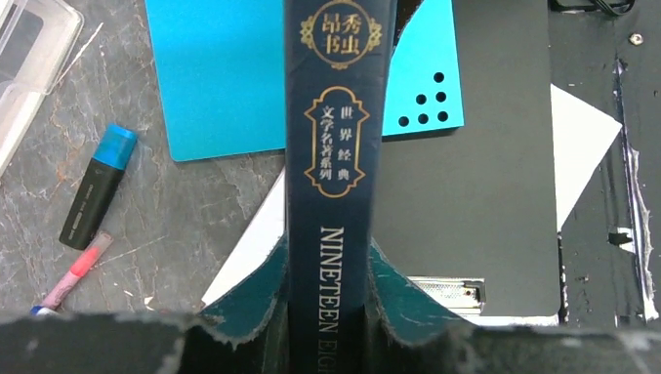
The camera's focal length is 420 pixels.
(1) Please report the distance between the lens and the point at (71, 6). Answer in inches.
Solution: 14.5
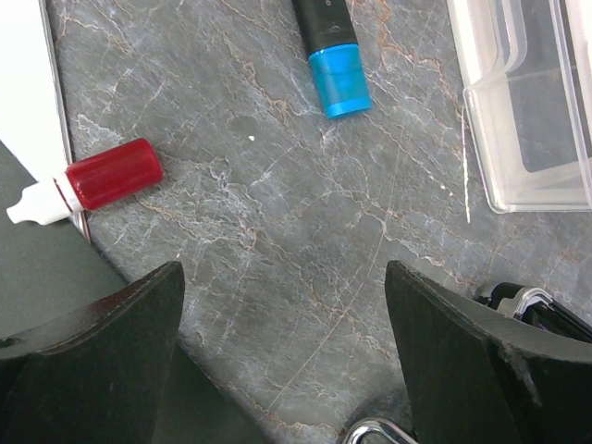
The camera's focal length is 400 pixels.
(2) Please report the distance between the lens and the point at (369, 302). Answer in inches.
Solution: 8.6
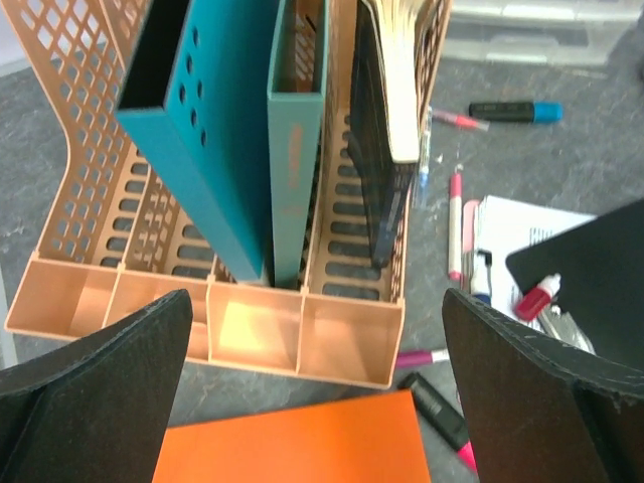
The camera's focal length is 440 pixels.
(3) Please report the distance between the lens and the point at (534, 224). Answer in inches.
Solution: 18.5
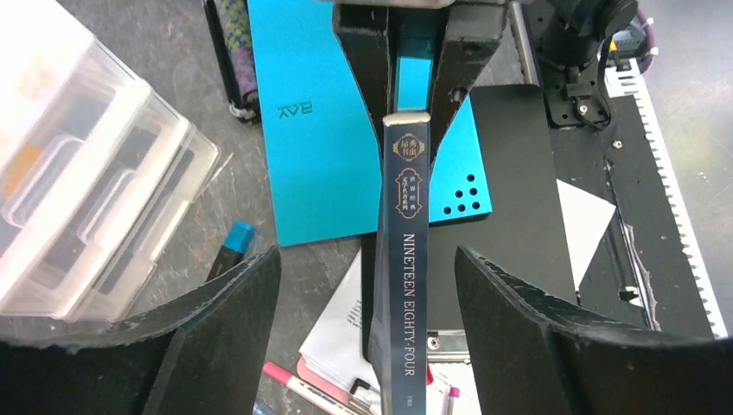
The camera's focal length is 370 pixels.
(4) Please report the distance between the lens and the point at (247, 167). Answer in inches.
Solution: 18.2
